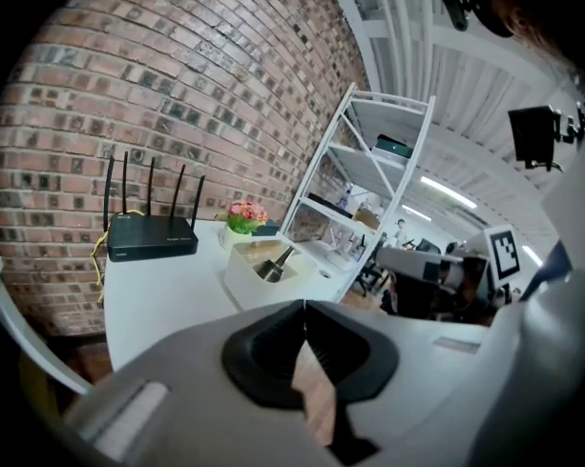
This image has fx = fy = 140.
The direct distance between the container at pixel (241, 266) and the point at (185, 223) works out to 316 mm.
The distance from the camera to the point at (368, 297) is 2090 mm.
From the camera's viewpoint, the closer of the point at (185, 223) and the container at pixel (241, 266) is the container at pixel (241, 266).
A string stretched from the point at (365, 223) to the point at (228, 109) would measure 960 mm.
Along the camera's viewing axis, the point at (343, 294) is 782 mm out.
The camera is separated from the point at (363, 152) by 741 mm.
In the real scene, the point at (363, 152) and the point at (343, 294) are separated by 855 mm, point to point.
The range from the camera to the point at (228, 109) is 420 mm.
